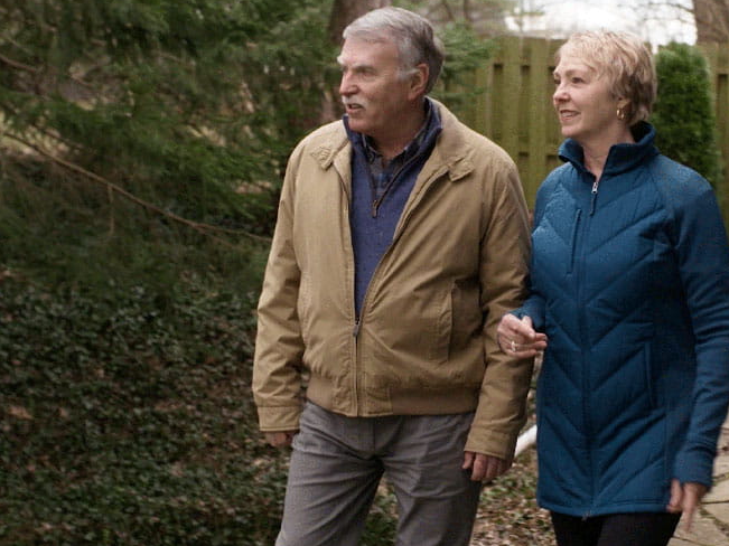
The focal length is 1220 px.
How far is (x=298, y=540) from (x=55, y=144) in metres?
3.82

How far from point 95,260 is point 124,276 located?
0.67 ft

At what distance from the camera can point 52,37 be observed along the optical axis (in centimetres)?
600

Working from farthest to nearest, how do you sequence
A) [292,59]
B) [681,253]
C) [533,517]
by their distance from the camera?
[292,59] > [533,517] > [681,253]

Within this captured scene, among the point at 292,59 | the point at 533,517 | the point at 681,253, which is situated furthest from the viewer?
the point at 292,59

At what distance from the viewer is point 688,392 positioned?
2.60 metres

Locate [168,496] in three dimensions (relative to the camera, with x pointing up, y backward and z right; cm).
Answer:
(-117, -638, -103)

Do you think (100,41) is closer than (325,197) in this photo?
No

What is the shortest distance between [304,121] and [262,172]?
1.07 meters

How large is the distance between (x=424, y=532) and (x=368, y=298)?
0.59m

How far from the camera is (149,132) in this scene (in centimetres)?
565

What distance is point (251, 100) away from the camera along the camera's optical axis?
7.13 m

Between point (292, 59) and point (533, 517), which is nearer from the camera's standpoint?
point (533, 517)

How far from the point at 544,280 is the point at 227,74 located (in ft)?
13.4

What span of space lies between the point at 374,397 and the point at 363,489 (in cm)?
29

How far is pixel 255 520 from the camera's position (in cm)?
595

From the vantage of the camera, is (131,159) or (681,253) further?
(131,159)

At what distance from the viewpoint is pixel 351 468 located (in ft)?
9.72

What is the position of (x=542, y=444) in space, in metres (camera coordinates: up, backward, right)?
(-0.39, -2.79, 0.41)

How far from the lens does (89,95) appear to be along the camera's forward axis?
6.72m

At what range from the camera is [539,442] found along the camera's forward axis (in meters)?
2.81

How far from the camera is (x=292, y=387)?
310 cm

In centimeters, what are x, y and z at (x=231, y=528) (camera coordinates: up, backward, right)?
(-123, -586, -64)
